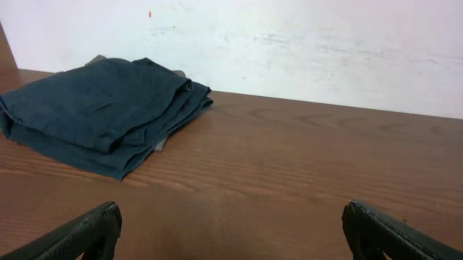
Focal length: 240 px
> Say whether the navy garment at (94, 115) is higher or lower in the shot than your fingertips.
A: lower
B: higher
B
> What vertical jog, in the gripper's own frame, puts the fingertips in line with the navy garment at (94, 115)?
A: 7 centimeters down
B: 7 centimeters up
A
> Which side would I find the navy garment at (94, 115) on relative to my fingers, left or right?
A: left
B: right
A
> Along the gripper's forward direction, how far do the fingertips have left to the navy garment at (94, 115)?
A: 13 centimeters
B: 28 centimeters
B
